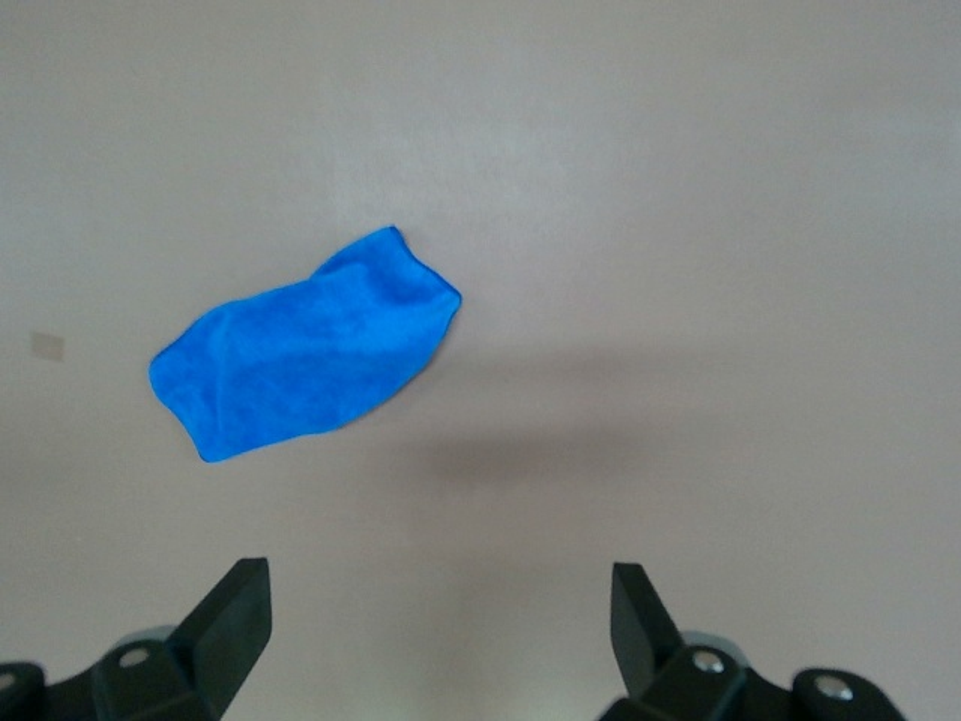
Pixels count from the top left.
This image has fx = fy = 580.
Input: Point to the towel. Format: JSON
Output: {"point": [301, 349]}
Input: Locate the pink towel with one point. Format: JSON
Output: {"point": null}
